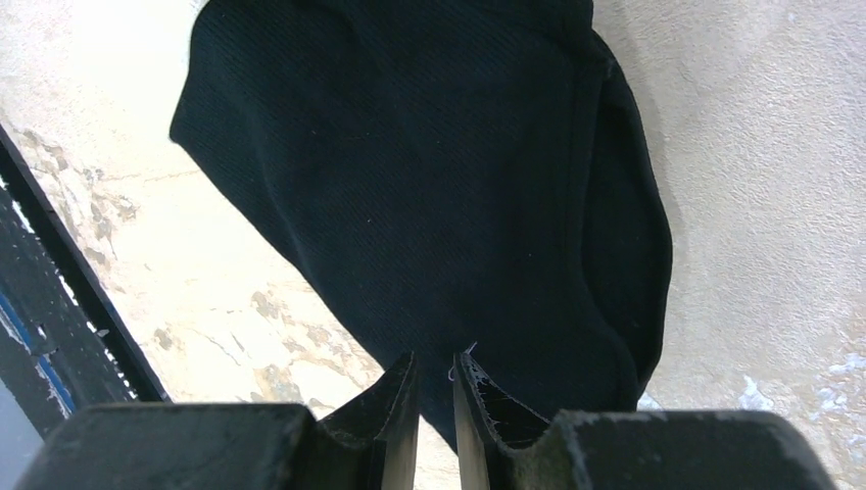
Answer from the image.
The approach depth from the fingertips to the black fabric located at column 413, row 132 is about five centimetres.
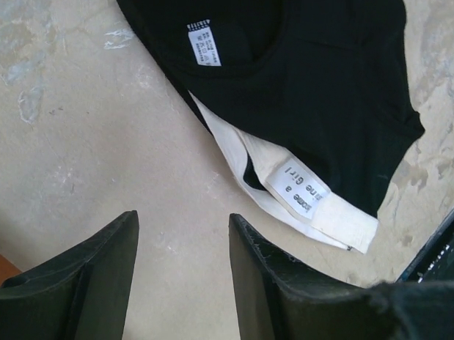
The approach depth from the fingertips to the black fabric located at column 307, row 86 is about thirteen centimetres.
